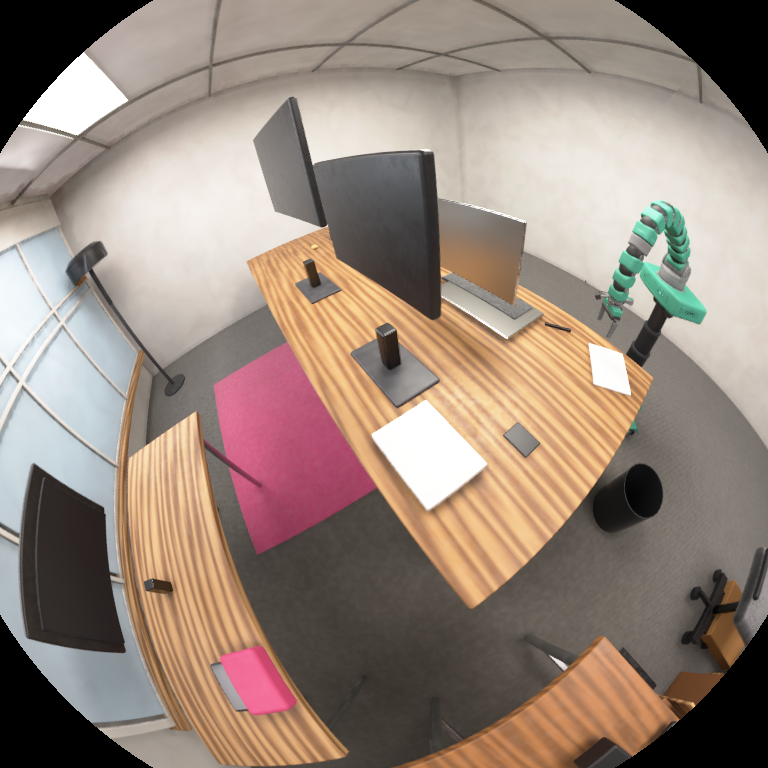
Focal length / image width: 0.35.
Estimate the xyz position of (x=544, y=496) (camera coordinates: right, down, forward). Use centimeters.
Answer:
(47.6, 33.4, 65.5)

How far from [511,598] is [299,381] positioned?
211.1cm

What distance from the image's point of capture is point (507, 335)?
106.0cm

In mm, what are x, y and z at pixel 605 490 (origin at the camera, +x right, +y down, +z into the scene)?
(1271, 611, 1096)

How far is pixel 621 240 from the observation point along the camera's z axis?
1.877 metres

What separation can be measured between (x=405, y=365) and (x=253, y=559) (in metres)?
1.454

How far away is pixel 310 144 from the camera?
6.792ft

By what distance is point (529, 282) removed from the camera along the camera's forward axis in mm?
2687

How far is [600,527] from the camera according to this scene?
1.067 metres

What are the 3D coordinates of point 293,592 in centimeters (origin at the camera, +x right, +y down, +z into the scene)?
(-50.5, 116.4, 113.4)

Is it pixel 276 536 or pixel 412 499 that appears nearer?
pixel 412 499

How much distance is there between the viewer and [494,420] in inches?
33.45

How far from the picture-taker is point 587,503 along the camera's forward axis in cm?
119.0

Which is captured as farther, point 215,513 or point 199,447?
point 199,447

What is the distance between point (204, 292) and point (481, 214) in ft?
9.906

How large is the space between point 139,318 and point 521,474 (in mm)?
3701

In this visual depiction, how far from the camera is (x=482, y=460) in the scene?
0.734m

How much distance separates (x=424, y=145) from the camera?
2658 mm

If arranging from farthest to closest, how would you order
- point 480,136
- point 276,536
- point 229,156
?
1. point 480,136
2. point 229,156
3. point 276,536

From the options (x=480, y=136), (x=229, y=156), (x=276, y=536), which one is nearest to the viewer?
(x=276, y=536)

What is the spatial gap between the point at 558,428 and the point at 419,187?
0.833 meters

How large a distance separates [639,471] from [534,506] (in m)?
1.081

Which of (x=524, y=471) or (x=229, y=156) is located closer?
(x=524, y=471)
